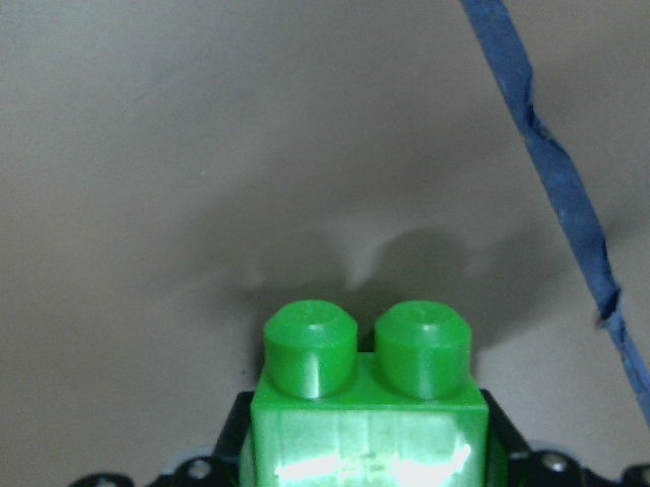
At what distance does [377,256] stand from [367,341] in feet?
0.10

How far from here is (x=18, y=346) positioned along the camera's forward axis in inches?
6.46

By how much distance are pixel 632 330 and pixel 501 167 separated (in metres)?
0.07

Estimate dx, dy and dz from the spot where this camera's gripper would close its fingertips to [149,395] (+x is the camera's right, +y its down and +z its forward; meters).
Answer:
(-0.074, -0.006, 0.005)

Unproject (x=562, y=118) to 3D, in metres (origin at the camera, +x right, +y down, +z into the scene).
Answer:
(0.066, -0.035, 0.134)

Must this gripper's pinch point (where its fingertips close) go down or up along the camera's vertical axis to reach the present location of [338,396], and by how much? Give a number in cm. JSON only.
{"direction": "up", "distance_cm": 1.8}

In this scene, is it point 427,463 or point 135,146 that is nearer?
point 427,463

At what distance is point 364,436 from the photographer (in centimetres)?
12.4

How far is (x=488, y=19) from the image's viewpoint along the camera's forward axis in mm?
129

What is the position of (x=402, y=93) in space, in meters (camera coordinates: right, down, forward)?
(0.021, -0.042, 0.136)

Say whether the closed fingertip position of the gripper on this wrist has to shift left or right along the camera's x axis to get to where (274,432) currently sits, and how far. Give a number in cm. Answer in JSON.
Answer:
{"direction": "left", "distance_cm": 2.6}

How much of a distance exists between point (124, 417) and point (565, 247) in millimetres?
159

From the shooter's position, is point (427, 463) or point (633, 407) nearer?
point (427, 463)

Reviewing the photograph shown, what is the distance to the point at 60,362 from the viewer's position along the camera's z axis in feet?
0.54

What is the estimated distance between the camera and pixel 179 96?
14.1 cm

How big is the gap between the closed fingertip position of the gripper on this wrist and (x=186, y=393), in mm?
62

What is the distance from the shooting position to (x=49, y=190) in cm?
15.0

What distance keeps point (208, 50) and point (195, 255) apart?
6.3 centimetres

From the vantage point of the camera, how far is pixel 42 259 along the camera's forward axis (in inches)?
6.14

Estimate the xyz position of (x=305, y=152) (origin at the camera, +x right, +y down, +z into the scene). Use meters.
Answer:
(-0.008, -0.026, 0.142)

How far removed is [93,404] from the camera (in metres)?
0.17

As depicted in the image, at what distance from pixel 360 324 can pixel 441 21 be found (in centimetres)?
9.3

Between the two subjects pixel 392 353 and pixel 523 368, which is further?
pixel 523 368

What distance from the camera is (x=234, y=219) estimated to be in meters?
0.15

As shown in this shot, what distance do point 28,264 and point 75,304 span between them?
2.0cm
